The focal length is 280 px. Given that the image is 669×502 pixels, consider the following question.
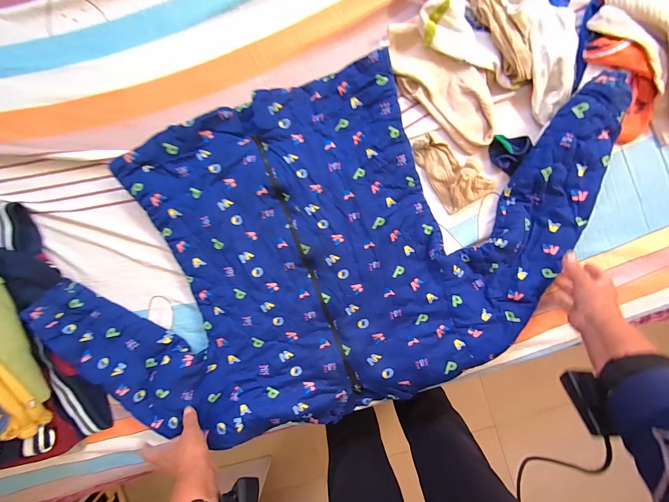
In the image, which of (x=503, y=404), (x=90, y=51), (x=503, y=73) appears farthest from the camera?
(x=503, y=404)

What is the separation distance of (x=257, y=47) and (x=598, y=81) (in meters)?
0.487

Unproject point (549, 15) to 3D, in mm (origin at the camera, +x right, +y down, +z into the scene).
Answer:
(298, -327, 390)

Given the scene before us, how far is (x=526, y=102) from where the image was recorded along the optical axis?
17.38 inches

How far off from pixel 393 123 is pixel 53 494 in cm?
95.2

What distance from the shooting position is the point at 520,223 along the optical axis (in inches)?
16.91

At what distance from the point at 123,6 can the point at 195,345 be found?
22.23 inches

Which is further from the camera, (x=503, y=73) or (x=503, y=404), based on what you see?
(x=503, y=404)

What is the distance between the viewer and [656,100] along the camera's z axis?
41.3cm

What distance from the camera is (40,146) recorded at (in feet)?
1.571

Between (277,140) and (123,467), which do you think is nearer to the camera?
(277,140)

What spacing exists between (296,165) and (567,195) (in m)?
0.410

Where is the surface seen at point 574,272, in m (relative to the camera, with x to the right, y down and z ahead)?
(0.335, 0.031, 0.392)

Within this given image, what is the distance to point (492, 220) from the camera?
46.4 centimetres

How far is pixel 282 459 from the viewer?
3.258ft

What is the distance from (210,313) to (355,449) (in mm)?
391

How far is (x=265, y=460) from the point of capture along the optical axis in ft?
2.889

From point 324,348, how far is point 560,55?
0.555 metres

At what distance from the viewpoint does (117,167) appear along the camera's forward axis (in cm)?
42.9

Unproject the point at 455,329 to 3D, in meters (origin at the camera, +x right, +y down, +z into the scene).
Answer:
(0.193, 0.124, 0.447)

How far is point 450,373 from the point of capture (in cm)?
44.6

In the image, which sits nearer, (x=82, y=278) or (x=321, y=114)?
(x=321, y=114)

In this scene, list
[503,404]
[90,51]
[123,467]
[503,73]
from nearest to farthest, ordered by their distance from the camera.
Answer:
[503,73] < [90,51] < [123,467] < [503,404]
